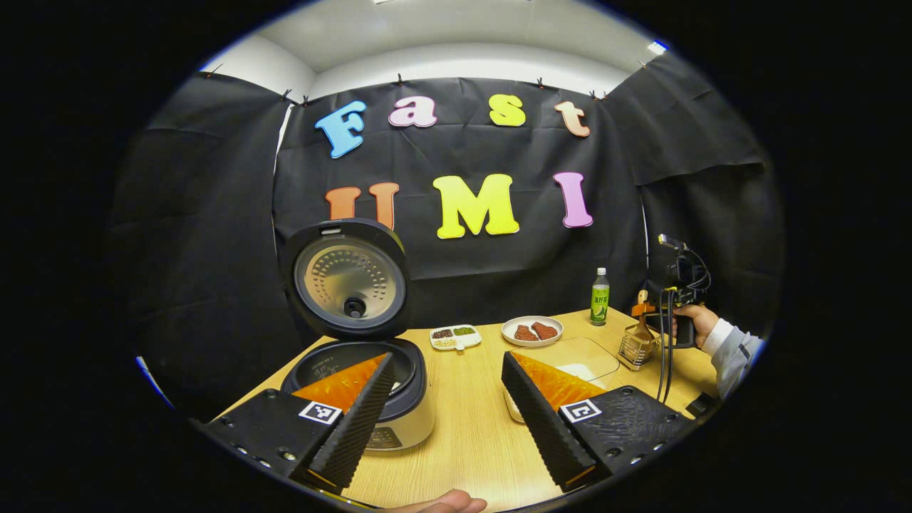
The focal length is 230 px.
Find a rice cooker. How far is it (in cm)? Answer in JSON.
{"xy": [412, 415], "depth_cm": 20.8}
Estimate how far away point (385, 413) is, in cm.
19.5
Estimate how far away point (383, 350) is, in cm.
35.8
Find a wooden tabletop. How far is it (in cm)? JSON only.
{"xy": [470, 427], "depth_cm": 28.5}
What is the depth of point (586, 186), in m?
0.901
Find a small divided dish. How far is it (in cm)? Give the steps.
Position in the image: (455, 336)
Edge pixels: (430, 341), (480, 335)
Apparent size = sqrt((480 - 430)^2 + (341 - 335)^2) = 50 px
Physical size ≈ 15.8 cm
Depth = focal length * physical size / apparent size = 230 * 15.8 / 50 = 72.7 cm
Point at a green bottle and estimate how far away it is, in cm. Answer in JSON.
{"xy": [600, 297], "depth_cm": 61.9}
